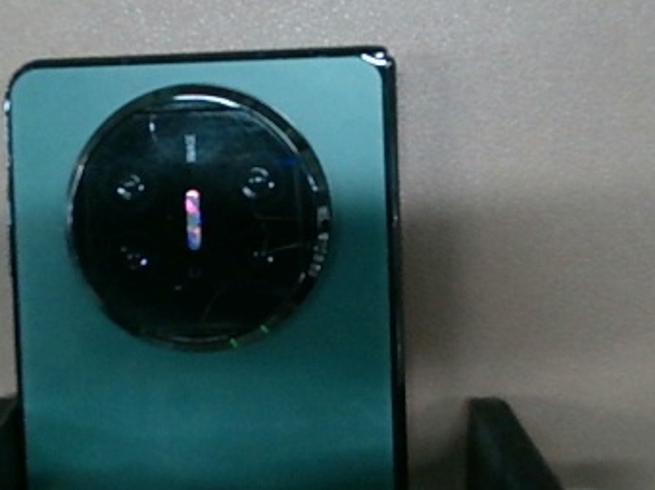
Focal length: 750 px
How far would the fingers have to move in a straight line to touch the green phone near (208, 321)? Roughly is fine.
5 cm
